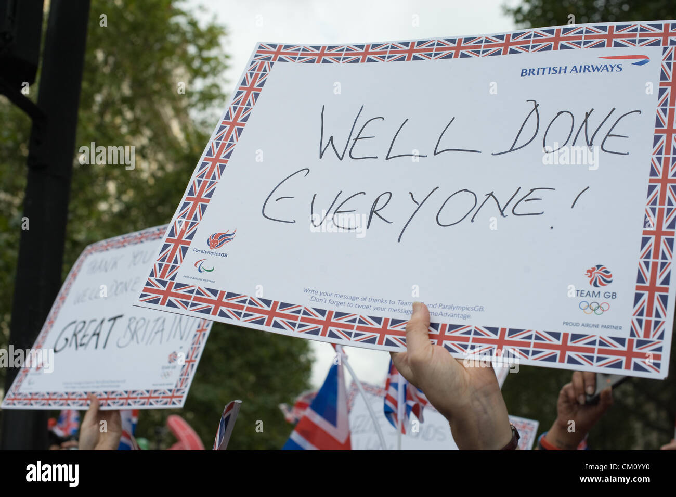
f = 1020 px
what depth is the flag pole seen at (365, 401) at
Answer in m.
Approximately 1.52 meters.

